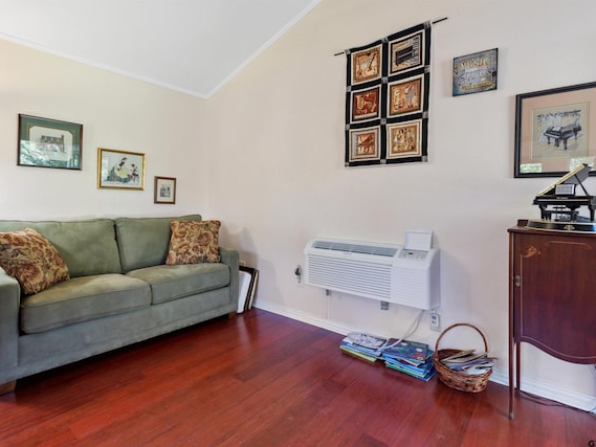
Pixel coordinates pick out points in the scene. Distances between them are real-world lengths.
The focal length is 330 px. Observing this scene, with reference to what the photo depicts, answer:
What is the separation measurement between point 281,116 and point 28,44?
2.11 meters

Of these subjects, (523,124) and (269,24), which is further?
(269,24)

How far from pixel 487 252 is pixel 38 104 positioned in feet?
11.8

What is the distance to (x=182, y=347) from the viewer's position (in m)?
2.51

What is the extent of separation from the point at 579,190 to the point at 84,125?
3.70 m

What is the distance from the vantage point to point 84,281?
2343 mm

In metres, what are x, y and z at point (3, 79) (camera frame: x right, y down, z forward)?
(-2.28, -1.12, 2.51)

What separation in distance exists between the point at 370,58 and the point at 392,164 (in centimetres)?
87

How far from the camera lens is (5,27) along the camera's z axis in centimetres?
241

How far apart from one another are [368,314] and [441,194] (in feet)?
3.58

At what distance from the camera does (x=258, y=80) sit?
3.35 metres

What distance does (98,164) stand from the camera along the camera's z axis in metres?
3.07

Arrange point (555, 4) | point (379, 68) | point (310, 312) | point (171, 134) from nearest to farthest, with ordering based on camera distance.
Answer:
point (555, 4)
point (379, 68)
point (310, 312)
point (171, 134)

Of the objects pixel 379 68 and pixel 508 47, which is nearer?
pixel 508 47

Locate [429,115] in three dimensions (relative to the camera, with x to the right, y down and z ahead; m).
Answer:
(0.92, -0.75, 2.35)

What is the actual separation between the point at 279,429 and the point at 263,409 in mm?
177

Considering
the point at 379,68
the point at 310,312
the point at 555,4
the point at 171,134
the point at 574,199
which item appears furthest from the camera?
the point at 171,134

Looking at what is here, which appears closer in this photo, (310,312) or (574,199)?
(574,199)

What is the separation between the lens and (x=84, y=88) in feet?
9.64

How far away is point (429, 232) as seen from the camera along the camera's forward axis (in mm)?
2359

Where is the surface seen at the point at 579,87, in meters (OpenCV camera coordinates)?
(1.52, -0.74, 1.85)

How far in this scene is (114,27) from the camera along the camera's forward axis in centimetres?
263

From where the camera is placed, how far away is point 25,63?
8.55ft
